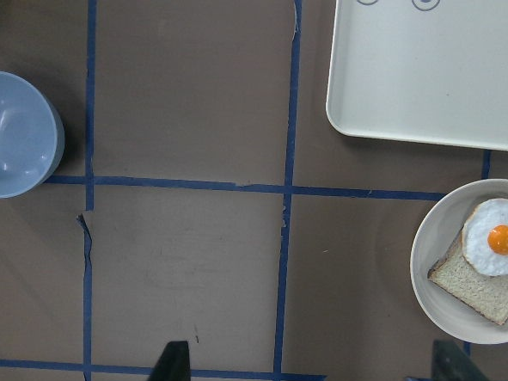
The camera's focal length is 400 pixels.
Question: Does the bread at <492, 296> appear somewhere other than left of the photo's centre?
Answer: yes

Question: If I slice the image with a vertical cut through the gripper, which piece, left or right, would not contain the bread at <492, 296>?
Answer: left

